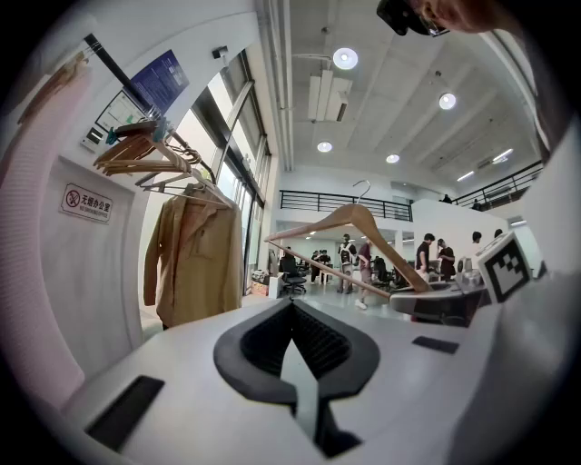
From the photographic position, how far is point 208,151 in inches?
56.95

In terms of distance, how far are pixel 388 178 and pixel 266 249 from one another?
5682mm

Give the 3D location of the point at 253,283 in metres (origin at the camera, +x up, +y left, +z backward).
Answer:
(-1.275, 0.899, -3.211)

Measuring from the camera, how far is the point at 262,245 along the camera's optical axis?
393.4 cm

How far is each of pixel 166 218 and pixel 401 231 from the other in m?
6.678

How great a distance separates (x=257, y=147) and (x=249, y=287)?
3751 millimetres

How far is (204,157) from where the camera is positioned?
140.7 cm

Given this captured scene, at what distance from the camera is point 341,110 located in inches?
109.68

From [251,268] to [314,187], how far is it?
3.726 m

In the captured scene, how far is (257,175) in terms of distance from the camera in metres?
3.408

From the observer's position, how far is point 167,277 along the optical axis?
509 mm

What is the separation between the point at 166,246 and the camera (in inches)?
23.15

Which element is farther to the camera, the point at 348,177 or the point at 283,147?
the point at 348,177

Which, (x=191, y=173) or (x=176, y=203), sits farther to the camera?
(x=176, y=203)

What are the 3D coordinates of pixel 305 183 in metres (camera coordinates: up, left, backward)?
(1.928, -0.595, -5.190)

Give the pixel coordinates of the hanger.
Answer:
[358,222]

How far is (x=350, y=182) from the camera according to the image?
5115 millimetres

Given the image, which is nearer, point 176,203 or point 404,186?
point 176,203
